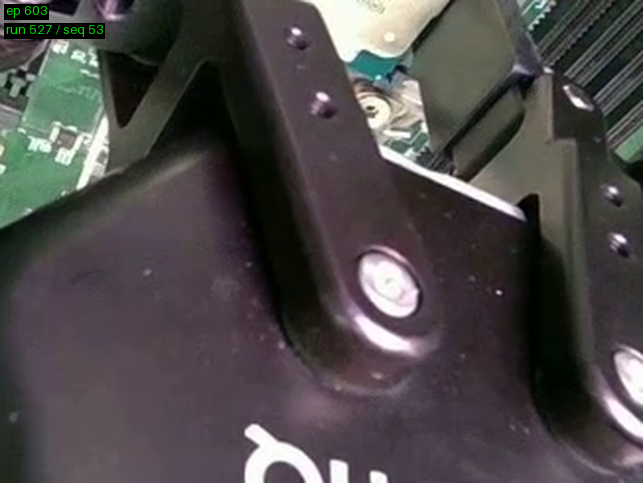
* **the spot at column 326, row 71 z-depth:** 7.9 cm
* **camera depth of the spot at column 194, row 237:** 6.4 cm
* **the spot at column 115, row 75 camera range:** 10.7 cm
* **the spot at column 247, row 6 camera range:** 8.0 cm
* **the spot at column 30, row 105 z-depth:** 17.2 cm
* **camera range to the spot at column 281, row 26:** 8.0 cm
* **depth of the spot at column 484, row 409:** 6.8 cm
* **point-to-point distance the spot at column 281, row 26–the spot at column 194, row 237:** 2.8 cm
